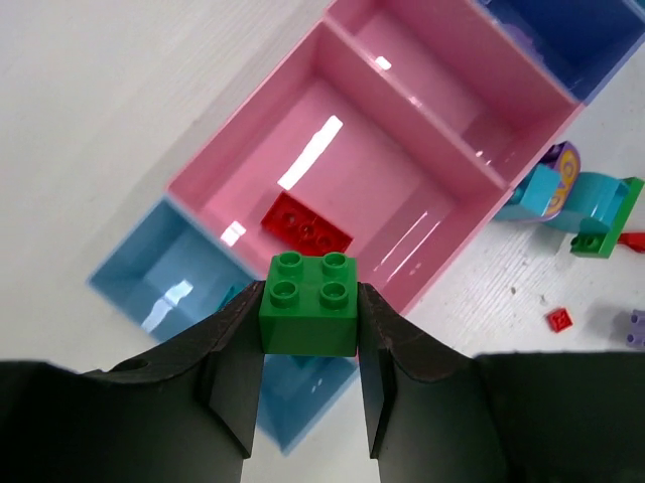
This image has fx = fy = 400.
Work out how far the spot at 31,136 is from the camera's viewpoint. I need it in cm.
Roughly 30.6 centimeters from the viewpoint.
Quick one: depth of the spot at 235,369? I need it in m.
It's roughly 0.098 meters from the lens.
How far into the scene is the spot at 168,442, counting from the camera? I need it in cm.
The depth is 6.1 centimeters.
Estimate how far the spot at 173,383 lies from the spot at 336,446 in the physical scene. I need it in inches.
Just about 11.9 inches.
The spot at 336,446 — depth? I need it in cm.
It's roughly 32.4 centimeters from the lens.
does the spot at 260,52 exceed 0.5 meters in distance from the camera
No.
